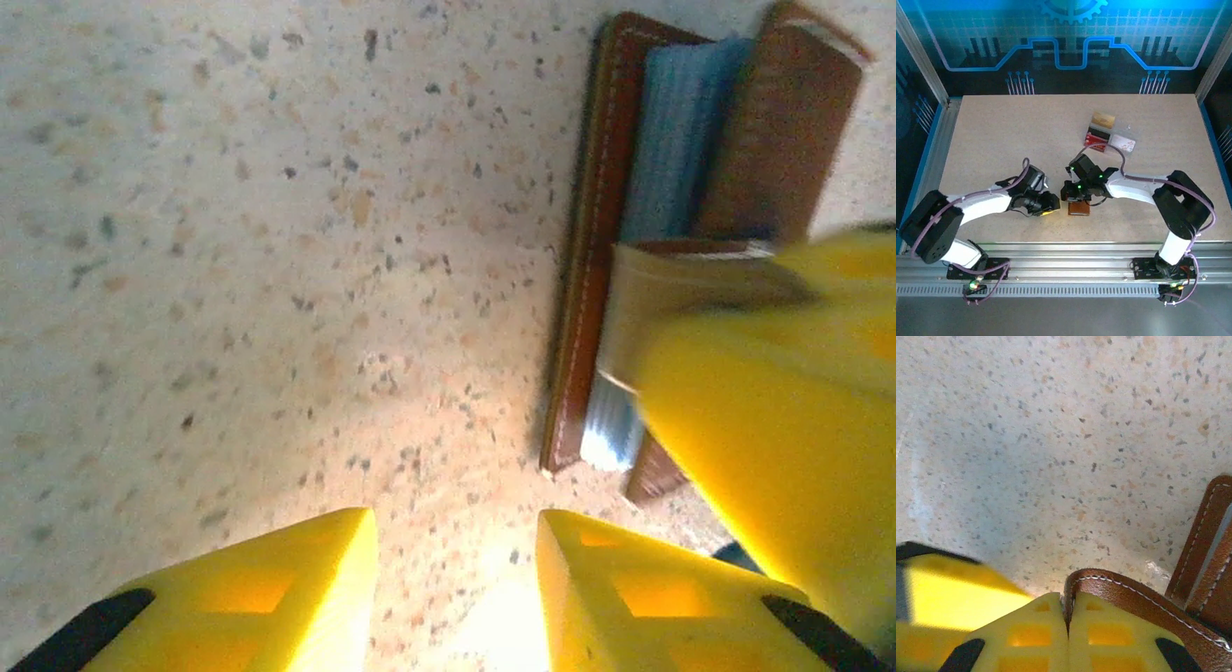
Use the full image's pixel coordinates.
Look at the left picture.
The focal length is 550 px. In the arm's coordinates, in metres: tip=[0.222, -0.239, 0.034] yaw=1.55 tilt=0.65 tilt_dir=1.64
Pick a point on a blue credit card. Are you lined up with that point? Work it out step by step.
Blue credit card: pixel (683, 141)
Spot straight below the gripper: (379, 460)
Offset right in the image: about 0.060 m
Offset up in the image: about 0.060 m
Image right, in the arm's axes = (cos(yaw), sin(yaw)) = (cos(1.55), sin(1.55)) = (0.021, 1.000)
Image up, in the arm's axes = (-sin(yaw), cos(yaw)) = (-1.000, 0.021)
Move = offset right * image right + offset up * image up = 0.060 * (0.021, 1.000) + 0.060 * (-1.000, 0.021) = (-0.059, 0.061) m
Target = tip + move = (0.222, -0.239) + (-0.059, 0.061) = (0.163, -0.178) m
Length of the move = sqrt((-0.059)^2 + 0.061^2) = 0.085 m
Lined up (within 0.02 m)? 0.085 >= 0.02, so no
